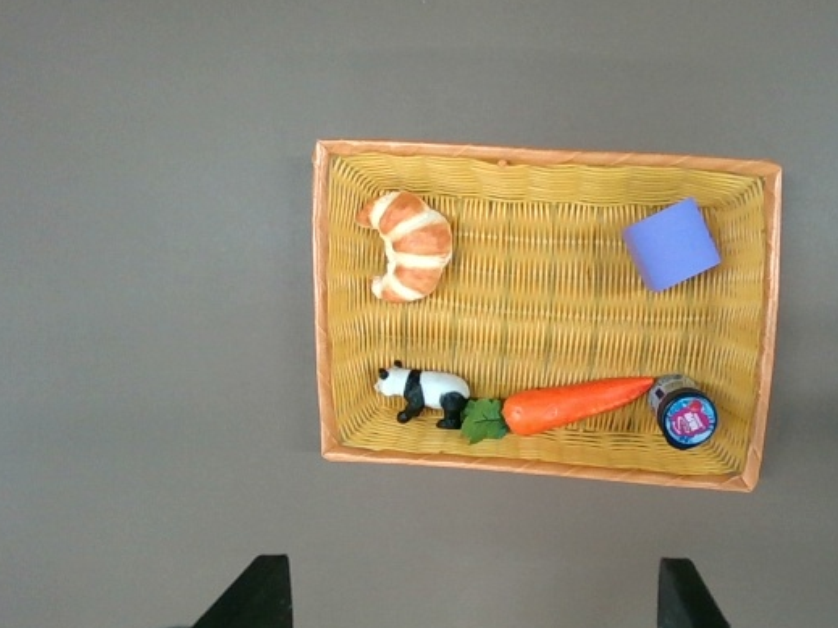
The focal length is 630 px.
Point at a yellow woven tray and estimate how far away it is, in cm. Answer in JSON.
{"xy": [541, 456], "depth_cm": 57.7}
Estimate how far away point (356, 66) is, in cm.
58.0
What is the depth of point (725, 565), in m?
0.626
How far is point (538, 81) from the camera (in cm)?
57.2
